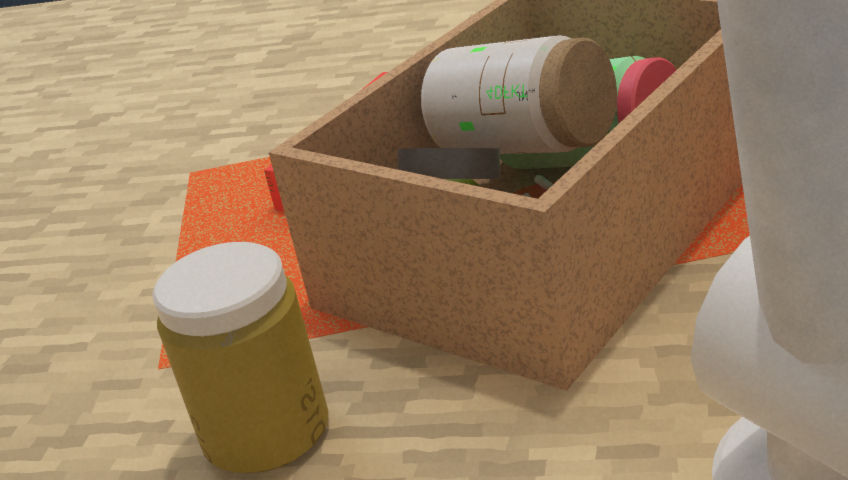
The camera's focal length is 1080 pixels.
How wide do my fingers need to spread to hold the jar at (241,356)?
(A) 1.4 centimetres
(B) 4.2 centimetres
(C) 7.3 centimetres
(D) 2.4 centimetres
C
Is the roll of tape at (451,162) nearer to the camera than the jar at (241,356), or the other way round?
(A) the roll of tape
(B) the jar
B
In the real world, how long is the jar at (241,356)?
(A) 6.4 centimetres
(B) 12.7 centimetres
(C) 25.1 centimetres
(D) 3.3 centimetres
B
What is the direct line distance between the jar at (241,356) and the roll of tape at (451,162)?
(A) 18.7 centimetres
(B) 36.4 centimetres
A
